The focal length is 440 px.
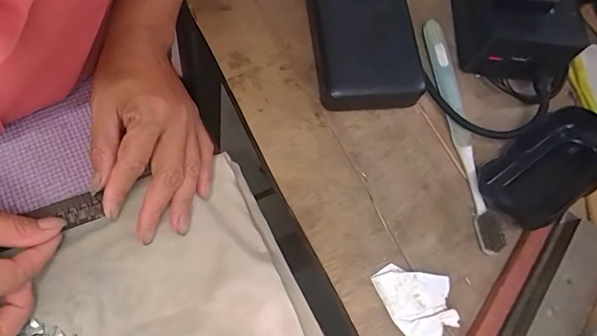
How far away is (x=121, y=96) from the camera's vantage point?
11.11 inches

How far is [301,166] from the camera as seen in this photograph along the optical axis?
310 millimetres

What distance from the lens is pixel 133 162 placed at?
0.280 meters

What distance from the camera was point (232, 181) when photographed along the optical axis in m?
0.327

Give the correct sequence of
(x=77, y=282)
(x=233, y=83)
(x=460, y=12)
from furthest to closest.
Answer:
(x=460, y=12), (x=233, y=83), (x=77, y=282)

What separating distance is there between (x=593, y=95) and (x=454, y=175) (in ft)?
0.431

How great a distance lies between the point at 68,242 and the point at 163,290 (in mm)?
74

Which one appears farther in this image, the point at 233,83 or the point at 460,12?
the point at 460,12

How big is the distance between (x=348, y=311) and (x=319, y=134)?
122 mm

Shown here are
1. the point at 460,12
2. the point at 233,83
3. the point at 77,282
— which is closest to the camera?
the point at 77,282

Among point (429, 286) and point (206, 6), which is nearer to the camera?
point (429, 286)

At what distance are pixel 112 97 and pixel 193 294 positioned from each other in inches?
5.60

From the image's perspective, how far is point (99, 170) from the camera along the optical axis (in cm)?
28.8

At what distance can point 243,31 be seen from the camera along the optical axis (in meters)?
0.343

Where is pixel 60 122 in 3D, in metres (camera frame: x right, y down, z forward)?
(-0.181, -0.034, 0.319)

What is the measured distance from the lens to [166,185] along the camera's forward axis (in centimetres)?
28.9

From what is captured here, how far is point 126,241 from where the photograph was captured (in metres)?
0.296

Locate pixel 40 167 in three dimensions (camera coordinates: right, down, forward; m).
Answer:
(-0.189, -0.001, 0.306)

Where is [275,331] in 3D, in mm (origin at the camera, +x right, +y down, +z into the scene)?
(-16, 105, 286)

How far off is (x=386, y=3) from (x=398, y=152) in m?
0.118

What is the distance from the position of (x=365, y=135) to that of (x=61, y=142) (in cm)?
22.5

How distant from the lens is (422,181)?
32.2 centimetres

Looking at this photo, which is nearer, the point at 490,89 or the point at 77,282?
the point at 77,282
